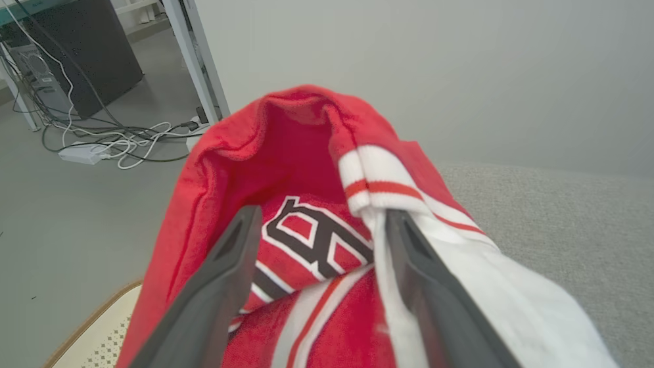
> How far into the scene is the spot at pixel (544, 238), counting from the camera? Round it.
25 cm
> How far into the scene is the spot at pixel (60, 204), counting from the camera? Round it.
124 cm
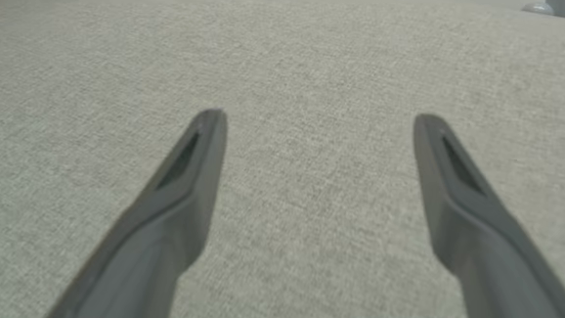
> How far into the scene is the spot at pixel (363, 97), counting from the camera? Round it.
23 cm
> How far into the scene is the spot at pixel (523, 50), counting from the camera? Round it.
25 cm
